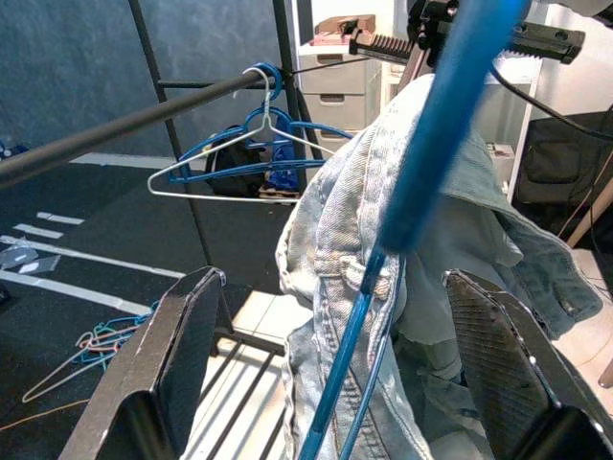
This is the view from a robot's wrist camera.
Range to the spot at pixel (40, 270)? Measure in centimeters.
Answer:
143.1 cm
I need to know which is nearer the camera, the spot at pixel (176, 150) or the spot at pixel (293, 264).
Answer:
The spot at pixel (293, 264)
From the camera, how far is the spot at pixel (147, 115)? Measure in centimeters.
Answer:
41.8 cm
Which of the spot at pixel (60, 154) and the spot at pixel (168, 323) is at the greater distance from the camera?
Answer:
The spot at pixel (60, 154)
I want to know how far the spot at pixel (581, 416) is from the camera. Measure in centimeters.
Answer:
6.3 cm
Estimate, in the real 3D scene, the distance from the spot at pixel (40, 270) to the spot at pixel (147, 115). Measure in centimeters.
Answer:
132.8 cm
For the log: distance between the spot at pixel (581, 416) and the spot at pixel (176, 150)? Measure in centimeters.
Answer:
89.4 cm
